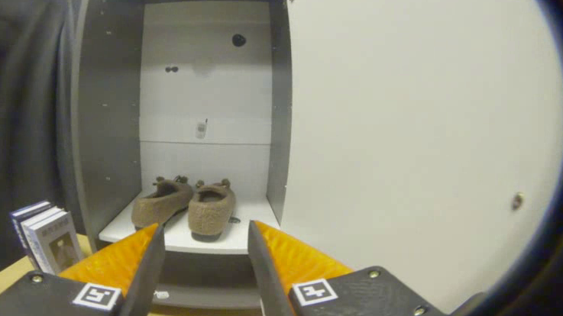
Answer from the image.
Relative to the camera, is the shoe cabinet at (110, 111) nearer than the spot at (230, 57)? yes
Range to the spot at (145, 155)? about 23.6 in
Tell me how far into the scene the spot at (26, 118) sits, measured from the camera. about 20.2 in
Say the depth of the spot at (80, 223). about 27.9 in
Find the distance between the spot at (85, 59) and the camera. about 10.5 in
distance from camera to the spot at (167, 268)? about 20.7 in
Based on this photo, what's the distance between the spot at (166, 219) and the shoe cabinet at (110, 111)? about 10.5 in
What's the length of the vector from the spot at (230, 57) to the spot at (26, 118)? about 29.9 in
